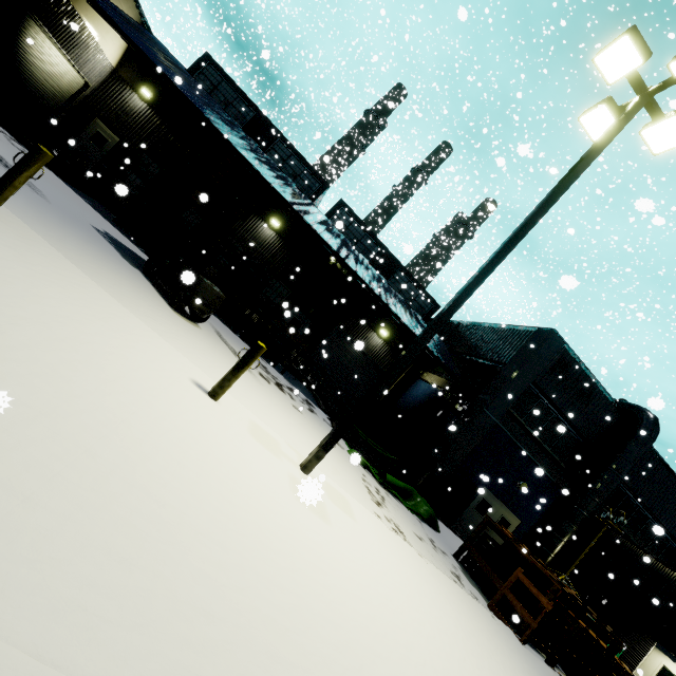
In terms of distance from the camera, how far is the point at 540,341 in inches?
627

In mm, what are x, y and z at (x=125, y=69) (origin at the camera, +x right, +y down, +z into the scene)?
(-11226, -14179, 17828)

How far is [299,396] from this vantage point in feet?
45.2

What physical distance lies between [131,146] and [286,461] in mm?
20393

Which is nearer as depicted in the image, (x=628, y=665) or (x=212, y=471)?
(x=212, y=471)

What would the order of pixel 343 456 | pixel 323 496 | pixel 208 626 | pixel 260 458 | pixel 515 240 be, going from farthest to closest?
pixel 343 456
pixel 515 240
pixel 323 496
pixel 260 458
pixel 208 626

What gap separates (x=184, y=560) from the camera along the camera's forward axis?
2373 millimetres

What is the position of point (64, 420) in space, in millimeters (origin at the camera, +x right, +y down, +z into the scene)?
(-2094, 636, 2592)

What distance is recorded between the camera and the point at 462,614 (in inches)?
245

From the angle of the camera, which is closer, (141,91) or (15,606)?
(15,606)

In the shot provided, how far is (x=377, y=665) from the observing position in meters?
3.06

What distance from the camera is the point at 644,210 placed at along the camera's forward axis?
2.85 metres

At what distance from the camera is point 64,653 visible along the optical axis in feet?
4.85

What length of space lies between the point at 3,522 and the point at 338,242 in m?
16.8

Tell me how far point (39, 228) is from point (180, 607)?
7242 mm

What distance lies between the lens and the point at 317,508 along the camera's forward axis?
16.5 feet

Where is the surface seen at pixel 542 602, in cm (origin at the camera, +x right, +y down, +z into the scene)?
(489, 633, 809)

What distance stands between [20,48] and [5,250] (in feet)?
55.8

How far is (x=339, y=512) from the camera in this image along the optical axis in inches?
221

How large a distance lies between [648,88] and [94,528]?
10.6m

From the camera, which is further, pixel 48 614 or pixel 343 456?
pixel 343 456

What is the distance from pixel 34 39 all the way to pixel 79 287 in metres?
17.1

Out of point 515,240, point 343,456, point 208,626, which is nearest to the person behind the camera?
point 208,626
